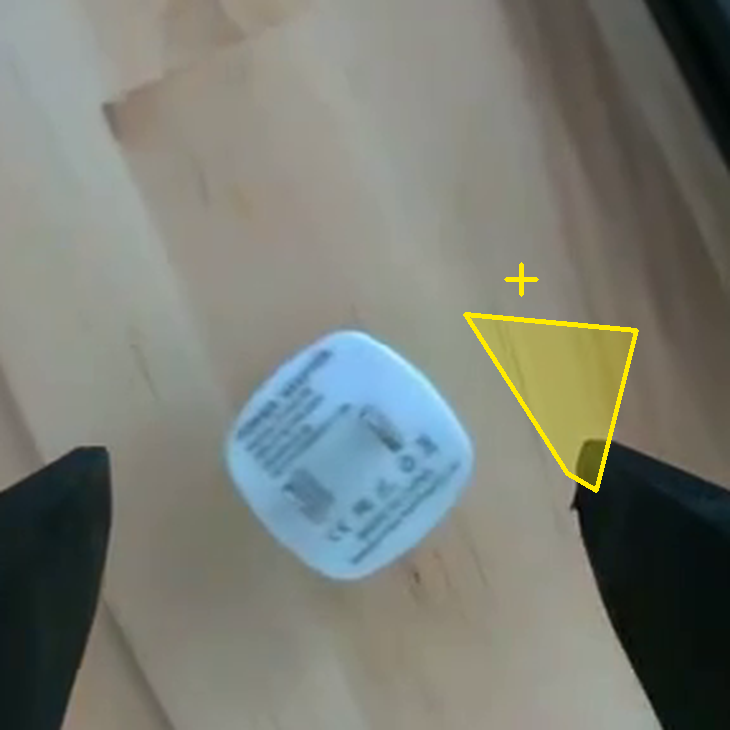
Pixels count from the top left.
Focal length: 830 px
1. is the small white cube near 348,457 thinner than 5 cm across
Yes.
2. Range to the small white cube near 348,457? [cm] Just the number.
11.3
